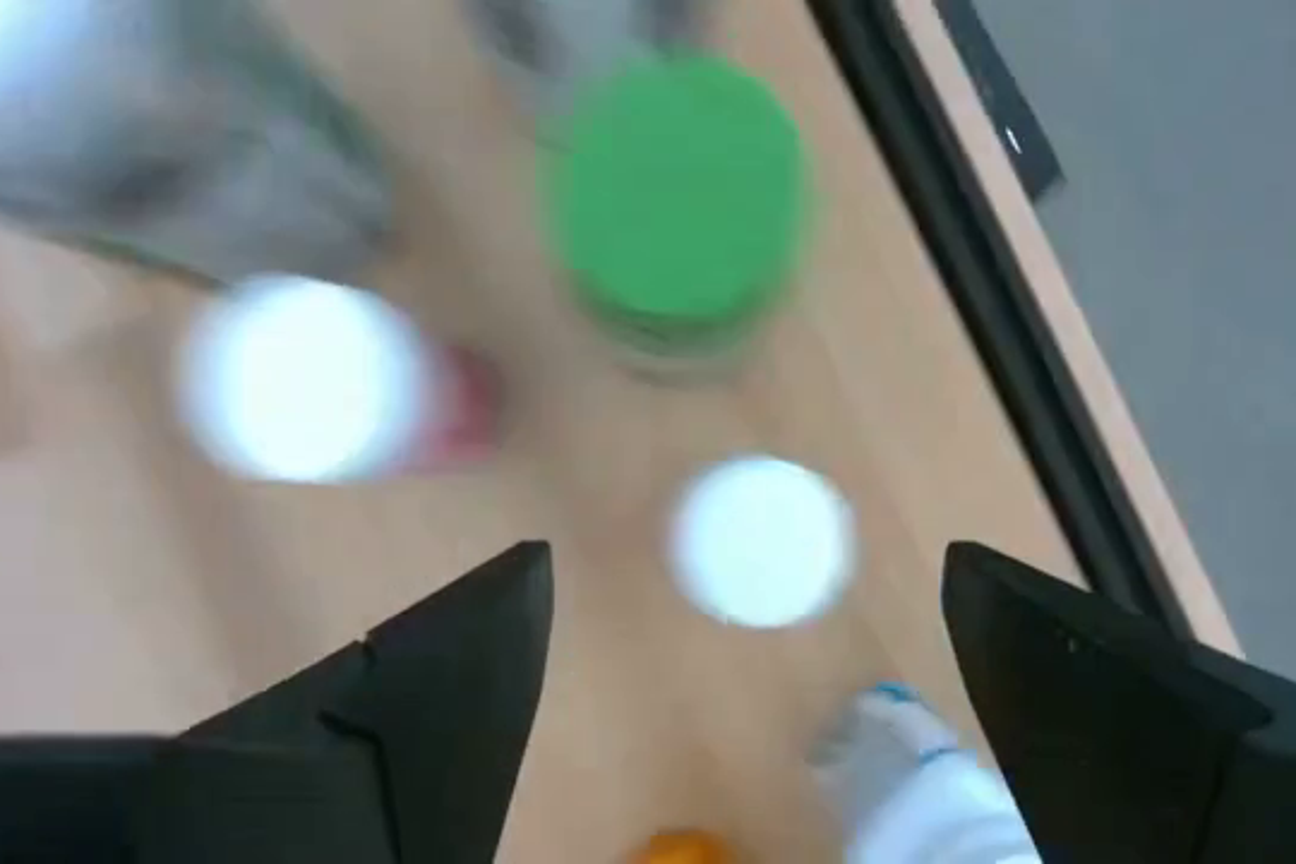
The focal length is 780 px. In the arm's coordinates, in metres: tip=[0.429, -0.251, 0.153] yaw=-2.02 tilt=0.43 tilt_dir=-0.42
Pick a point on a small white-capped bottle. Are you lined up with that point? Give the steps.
Small white-capped bottle: pixel (759, 541)
Going straight down, the gripper lands at: (742, 547)
Gap right in the image: about 0.004 m
Gap up in the image: about 0.002 m
Image right, in the arm's axes = (cos(yaw), sin(yaw)) = (cos(-2.02), sin(-2.02)) = (-0.434, -0.901)
Image up, in the arm's axes = (-sin(yaw), cos(yaw)) = (0.901, -0.434)
Move = gap right * image right + gap up * image up = 0.004 * (-0.434, -0.901) + 0.002 * (0.901, -0.434) = (0.000, -0.004) m
New position = tip + move = (0.429, -0.251) + (0.000, -0.004) = (0.429, -0.255) m
Length of the move = sqrt(0.000^2 + (-0.004)^2) = 0.004 m
Lined up (within 0.02 m)? 0.004 < 0.02, so yes
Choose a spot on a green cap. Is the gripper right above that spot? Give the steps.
Green cap: pixel (678, 176)
Going straight down, the gripper lands at: (742, 547)
Gap right in the image: about -0.013 m
Gap up in the image: about 0.061 m
Image right, in the arm's axes = (cos(yaw), sin(yaw)) = (cos(-2.02), sin(-2.02)) = (-0.434, -0.901)
Image up, in the arm's axes = (-sin(yaw), cos(yaw)) = (0.901, -0.434)
Move = gap right * image right + gap up * image up = -0.013 * (-0.434, -0.901) + 0.061 * (0.901, -0.434) = (0.061, -0.015) m
New position = tip + move = (0.429, -0.251) + (0.061, -0.015) = (0.490, -0.266) m
Length of the move = sqrt(0.061^2 + (-0.015)^2) = 0.063 m
Lined up (within 0.02 m)? 0.063 >= 0.02, so no
